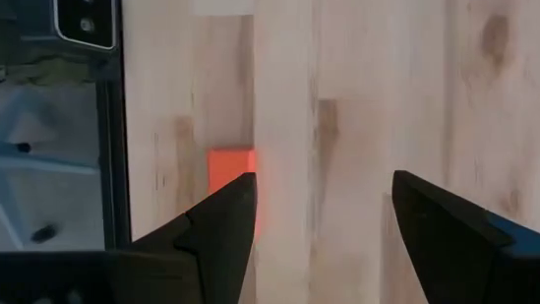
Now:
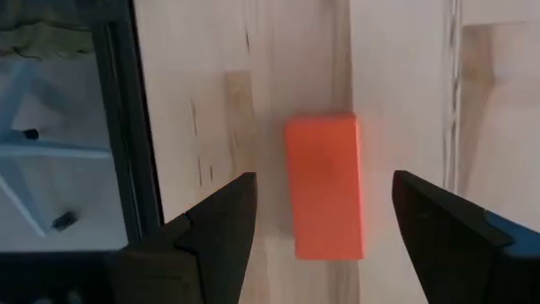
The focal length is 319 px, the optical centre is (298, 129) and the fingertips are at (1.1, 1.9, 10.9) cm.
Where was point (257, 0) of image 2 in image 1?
[198, 73]
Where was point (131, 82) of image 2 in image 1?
[117, 119]
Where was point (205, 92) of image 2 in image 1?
[163, 129]
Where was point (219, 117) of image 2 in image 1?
[172, 145]
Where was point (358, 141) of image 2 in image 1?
[257, 166]
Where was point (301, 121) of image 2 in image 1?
[219, 151]
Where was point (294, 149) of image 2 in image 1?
[215, 168]
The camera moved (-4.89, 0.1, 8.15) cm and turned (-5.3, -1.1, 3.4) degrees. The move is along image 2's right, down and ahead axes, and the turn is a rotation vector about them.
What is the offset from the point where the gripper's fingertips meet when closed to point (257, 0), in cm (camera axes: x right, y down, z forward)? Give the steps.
Same point in image 1: (198, 73)
Lens distortion: small
Without the rotation = (198, 73) rotated by (5.3, 1.1, -3.4) degrees = (199, 48)
Disparity in x = 199 - 257 = -58 px
Pixels from centre = 199 - 298 = -99 px
Depth = (focal length * move right - pixels from centre * move ahead) / disparity = (319 * (-4.89) - (-99) * 8.15) / (-58) = (-1559.91 - (-806.85)) / (-58) = -753.06 / (-58) = 13.0 cm
Right of the camera = (x - centre x) * depth / focal length = (257 - 298) * 13.0 / 319 = -1.7 cm
Down from the camera = (y - centre y) * depth / focal length = (0 - 129) * 13.0 / 319 = -5.3 cm
Offset = (right, down, depth) - fingertips = (-1.7, -5.3, 13.0) - (1.1, 1.9, 10.9) = (-2.8, -7.2, 2.1) cm
Between the fingers? no
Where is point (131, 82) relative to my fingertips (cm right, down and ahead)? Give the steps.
Same point in image 1: (117, 119)
Lens distortion: small
Without the rotation = (117, 119) rotated by (5.3, 1.1, -3.4) degrees = (123, 100)
Disparity in y = 100 - 82 = 18 px
Pixels from centre = 100 - 129 = -29 px
Depth = (focal length * move down - pixels from centre * move ahead) / disparity = (319 * 0.1 - (-29) * 8.15) / 18 = (31.9 - (-236.35)) / 18 = 268.25 / 18 = 14.9 cm
Right of the camera = (x - centre x) * depth / focal length = (131 - 298) * 14.9 / 319 = -7.8 cm
Down from the camera = (y - centre y) * depth / focal length = (82 - 129) * 14.9 / 319 = -2.2 cm
Offset = (right, down, depth) - fingertips = (-7.8, -2.2, 14.9) - (1.1, 1.9, 10.9) = (-8.9, -4.1, 4.0) cm
Between the fingers? no
